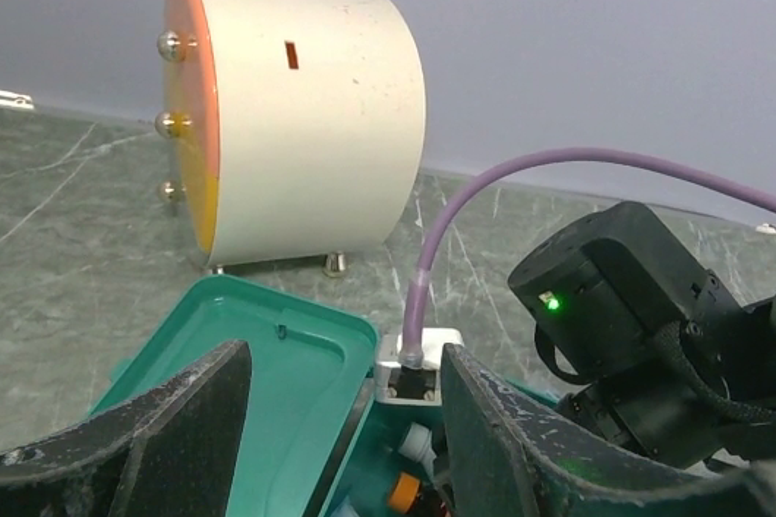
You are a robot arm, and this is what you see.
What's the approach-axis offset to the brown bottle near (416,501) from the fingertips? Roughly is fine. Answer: 8 cm from the fingertips.
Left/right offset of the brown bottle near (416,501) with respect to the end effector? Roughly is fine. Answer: 4 cm right.
